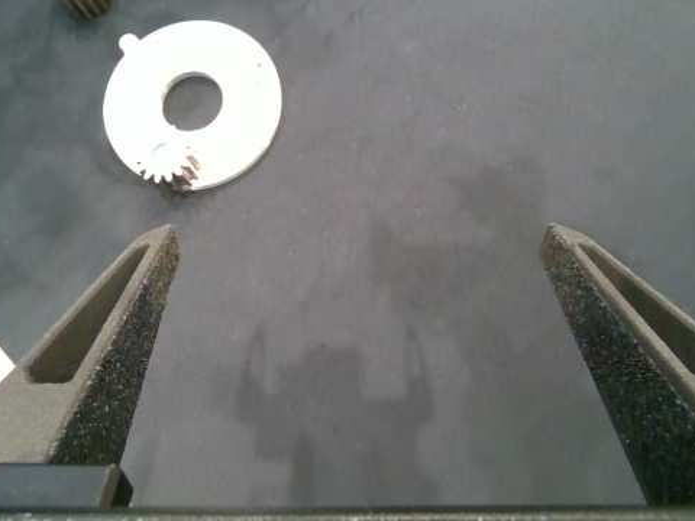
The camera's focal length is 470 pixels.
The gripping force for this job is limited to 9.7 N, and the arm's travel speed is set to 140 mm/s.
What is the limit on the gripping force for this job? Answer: 9.7 N
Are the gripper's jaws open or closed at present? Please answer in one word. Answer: Open
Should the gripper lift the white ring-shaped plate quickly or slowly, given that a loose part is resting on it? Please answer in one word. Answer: Slowly
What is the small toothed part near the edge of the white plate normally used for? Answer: It is a gear, normally used to transmit rotary motion between parts of a mechanism.
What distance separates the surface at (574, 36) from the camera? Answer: about 372 millimeters
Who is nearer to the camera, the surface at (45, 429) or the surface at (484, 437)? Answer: the surface at (45, 429)
